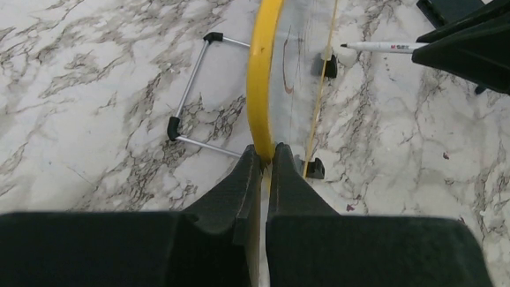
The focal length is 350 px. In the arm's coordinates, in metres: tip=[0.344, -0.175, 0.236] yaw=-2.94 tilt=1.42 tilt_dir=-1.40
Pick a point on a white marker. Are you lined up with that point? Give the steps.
White marker: pixel (375, 47)
Where the gripper would land if lowered vertically: (269, 153)
Offset right in the image ≈ 0.104 m
Offset up in the image ≈ 0.147 m
Image right, in the arm's axes = (cos(yaw), sin(yaw)) = (cos(-2.94), sin(-2.94)) = (-0.980, -0.200)
Image up, in the arm's axes = (-sin(yaw), cos(yaw)) = (0.200, -0.980)
Move = offset right × image right + offset up × image up = 0.104 × (-0.980, -0.200) + 0.147 × (0.200, -0.980) = (-0.073, -0.165) m
Goal = tip + move = (0.344, -0.175) + (-0.073, -0.165) = (0.271, -0.340) m
Distance to move = √((-0.073)² + (-0.165)²) = 0.180 m
Lined up (within 0.02 m)? 0.180 ≥ 0.02, so no
